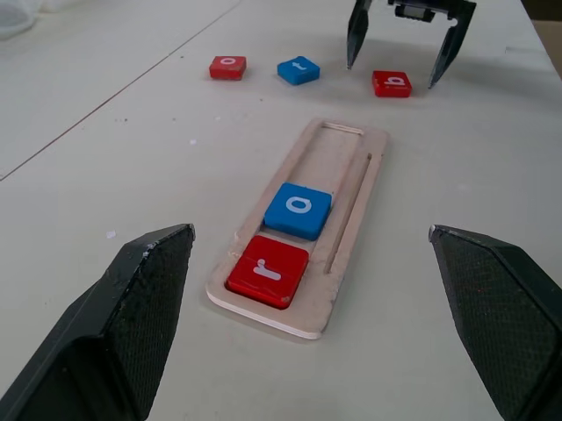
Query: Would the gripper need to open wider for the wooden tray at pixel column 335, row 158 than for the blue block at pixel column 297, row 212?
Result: yes
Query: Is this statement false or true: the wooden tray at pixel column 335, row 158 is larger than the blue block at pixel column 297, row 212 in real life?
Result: true
